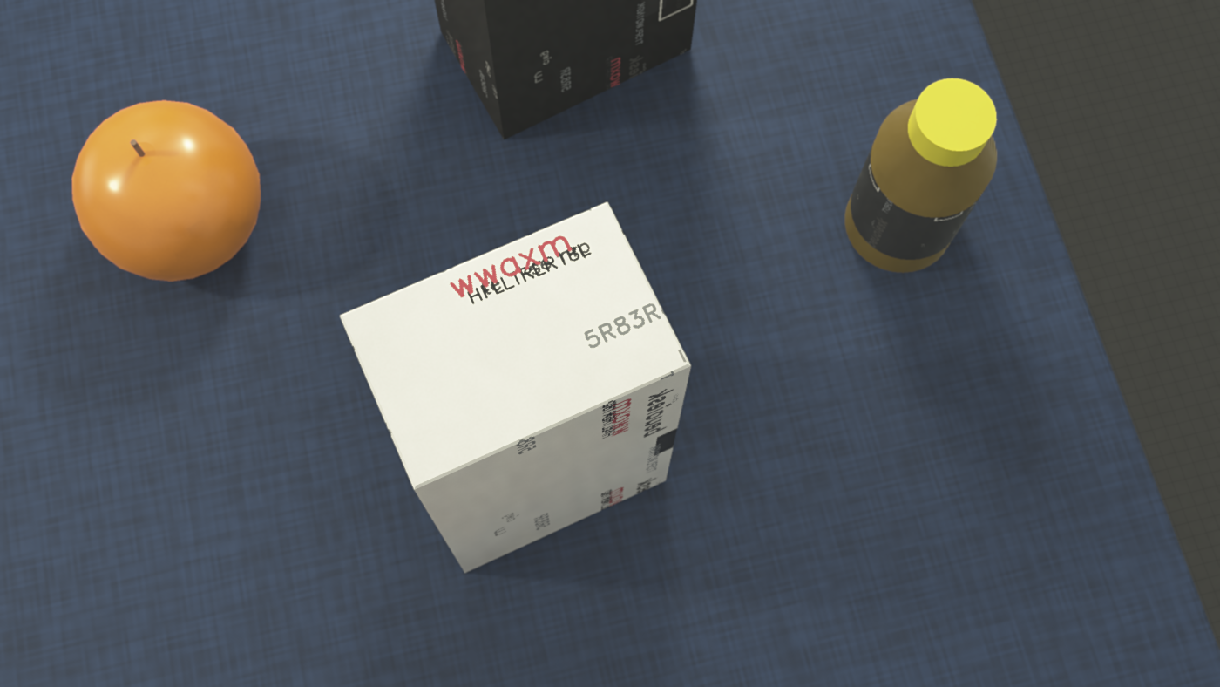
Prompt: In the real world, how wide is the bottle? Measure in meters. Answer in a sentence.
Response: That'd be about 0.046 meters.

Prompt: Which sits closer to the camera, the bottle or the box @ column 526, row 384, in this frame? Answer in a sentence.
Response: The box is closer.

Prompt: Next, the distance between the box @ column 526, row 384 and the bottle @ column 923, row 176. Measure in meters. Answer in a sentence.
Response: The distance is about 0.197 meters.

